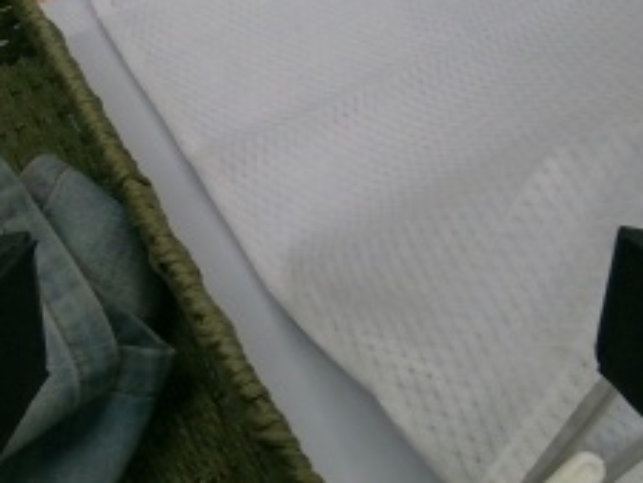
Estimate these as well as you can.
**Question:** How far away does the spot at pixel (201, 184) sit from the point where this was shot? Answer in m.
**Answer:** About 0.322 m

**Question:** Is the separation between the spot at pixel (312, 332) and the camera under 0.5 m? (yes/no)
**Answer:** Yes

